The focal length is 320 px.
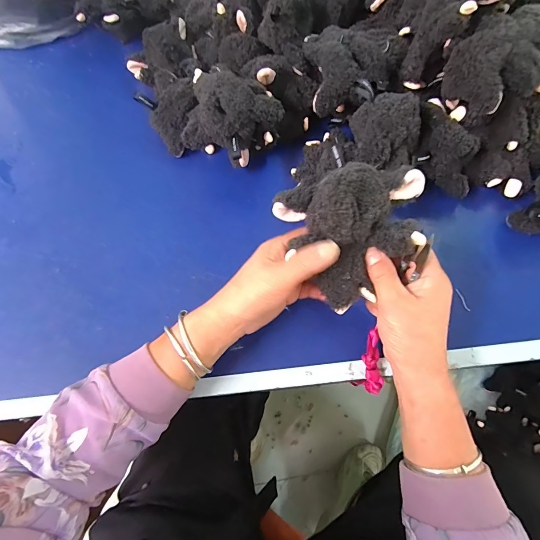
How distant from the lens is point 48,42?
61.5cm

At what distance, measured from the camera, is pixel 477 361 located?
347 mm

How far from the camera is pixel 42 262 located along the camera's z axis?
41.9cm

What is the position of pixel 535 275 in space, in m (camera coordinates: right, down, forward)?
(0.308, 0.006, 0.377)

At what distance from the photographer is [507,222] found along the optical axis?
1.338ft

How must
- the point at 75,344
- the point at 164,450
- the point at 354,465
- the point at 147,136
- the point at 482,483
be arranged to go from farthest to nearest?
the point at 354,465 → the point at 147,136 → the point at 164,450 → the point at 75,344 → the point at 482,483

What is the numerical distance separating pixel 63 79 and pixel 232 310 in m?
0.554

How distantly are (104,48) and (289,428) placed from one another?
897 mm

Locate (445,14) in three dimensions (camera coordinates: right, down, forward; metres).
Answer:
(0.184, -0.269, 0.342)

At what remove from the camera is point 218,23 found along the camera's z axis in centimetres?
47.6

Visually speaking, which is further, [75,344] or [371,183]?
[75,344]

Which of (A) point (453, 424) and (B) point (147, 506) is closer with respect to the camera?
(A) point (453, 424)

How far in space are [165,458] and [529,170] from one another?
1.913ft

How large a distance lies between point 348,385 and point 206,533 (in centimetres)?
53.5

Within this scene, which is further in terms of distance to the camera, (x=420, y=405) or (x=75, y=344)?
(x=75, y=344)

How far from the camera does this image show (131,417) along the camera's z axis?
0.928ft

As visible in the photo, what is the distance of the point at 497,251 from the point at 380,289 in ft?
0.686

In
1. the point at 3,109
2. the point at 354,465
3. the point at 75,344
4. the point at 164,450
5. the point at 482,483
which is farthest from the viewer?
the point at 354,465

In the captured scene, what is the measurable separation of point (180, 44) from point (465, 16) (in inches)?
15.14

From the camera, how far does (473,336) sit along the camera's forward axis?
35.7 cm

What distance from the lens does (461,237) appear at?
40.9 centimetres

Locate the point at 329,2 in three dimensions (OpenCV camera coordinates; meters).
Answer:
(0.085, -0.378, 0.459)

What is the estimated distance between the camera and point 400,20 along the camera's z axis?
1.408 ft
